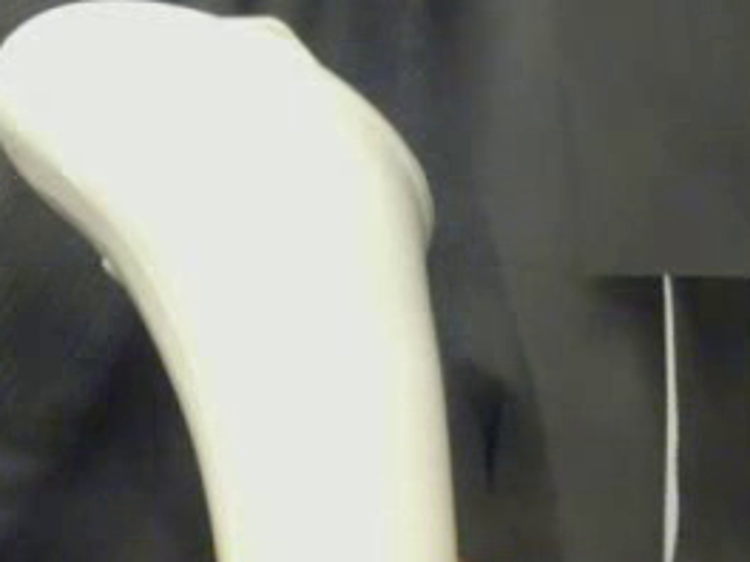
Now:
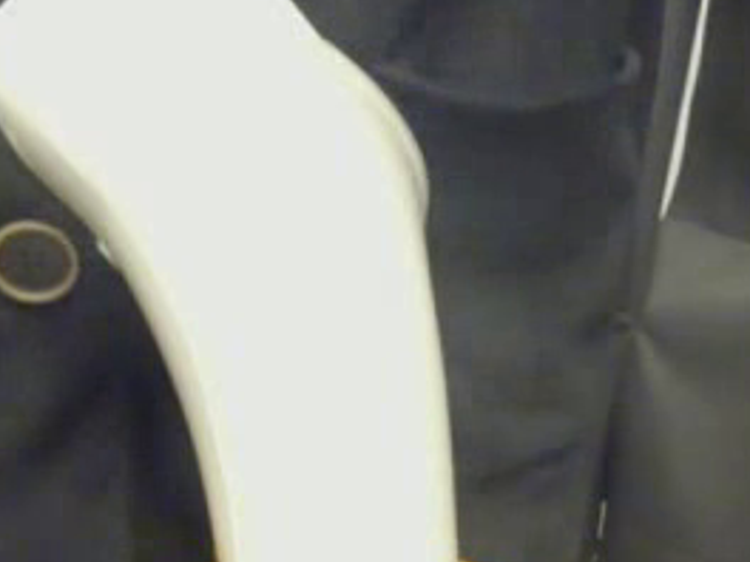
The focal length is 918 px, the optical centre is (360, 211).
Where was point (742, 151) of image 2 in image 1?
[735, 510]
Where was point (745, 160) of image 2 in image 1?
[739, 517]
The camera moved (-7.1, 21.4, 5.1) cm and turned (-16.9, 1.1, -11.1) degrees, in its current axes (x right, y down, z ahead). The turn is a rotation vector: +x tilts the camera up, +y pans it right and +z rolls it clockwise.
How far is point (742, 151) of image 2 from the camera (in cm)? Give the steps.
Same point in image 1: (735, 510)
Lens distortion: too large to triangulate
Depth by eye ~ 84.9 cm
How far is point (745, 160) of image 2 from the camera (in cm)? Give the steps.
Same point in image 1: (739, 517)
Lens distortion: too large to triangulate
Depth by eye ~ 84.8 cm
